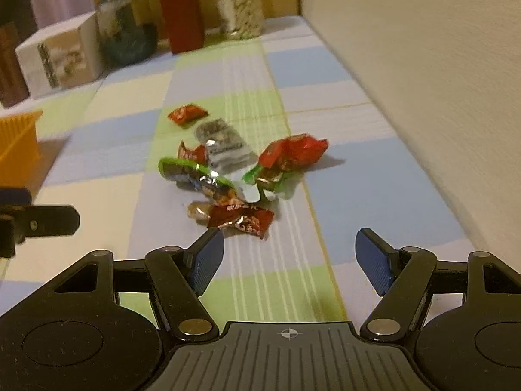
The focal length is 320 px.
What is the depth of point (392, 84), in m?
0.36
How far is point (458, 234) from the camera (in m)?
0.24
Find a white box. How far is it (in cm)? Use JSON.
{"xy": [61, 56], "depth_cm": 53.7}
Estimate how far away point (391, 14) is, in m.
0.32
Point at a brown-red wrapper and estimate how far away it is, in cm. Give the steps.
Location: (293, 153)
Opposite edges: (259, 163), (328, 142)
Apparent size = √((328 - 259)² + (163 - 142)²) = 72 px
Physical size ≈ 6.9 cm
Distance from the camera = focal length · physical size / apparent size = 320 · 6.9 / 72 = 30.7 cm
